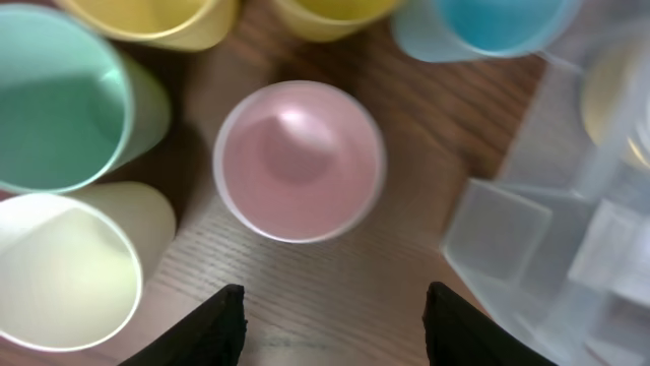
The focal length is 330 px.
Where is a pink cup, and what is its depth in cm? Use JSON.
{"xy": [301, 154], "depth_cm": 23.8}
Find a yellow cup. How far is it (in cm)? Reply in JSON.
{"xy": [195, 18], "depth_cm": 14.0}
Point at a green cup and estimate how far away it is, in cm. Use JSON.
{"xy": [84, 105], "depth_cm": 20.6}
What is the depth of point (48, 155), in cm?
16.7
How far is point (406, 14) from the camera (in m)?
0.19
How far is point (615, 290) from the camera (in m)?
0.12
